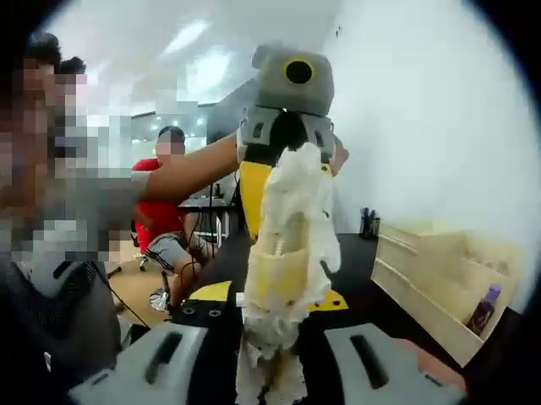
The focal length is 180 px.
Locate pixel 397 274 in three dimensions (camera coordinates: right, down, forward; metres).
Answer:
(0.251, 0.143, 0.264)

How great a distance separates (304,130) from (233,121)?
2.535 feet

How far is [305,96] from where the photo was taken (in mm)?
138

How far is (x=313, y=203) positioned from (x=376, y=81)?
974 mm

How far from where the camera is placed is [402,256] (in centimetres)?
26.1

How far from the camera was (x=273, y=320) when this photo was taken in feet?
0.24

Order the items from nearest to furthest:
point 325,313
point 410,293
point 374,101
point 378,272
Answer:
point 325,313
point 410,293
point 378,272
point 374,101

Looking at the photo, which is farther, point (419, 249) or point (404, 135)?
point (404, 135)

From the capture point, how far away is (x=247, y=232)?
799mm

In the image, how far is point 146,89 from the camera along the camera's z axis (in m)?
1.72

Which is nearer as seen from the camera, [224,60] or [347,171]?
[347,171]

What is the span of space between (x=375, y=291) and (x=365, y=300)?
0.05m

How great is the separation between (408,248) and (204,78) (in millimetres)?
2543

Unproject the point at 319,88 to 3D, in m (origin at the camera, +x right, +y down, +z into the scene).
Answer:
(0.044, -0.102, 0.131)

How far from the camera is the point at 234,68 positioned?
5.507 ft

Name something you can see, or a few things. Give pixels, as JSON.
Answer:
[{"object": "bottle", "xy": [483, 310]}, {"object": "drawer", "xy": [439, 283]}]

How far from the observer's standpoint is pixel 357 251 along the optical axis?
0.56 m

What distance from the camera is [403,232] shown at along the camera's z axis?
0.27 m
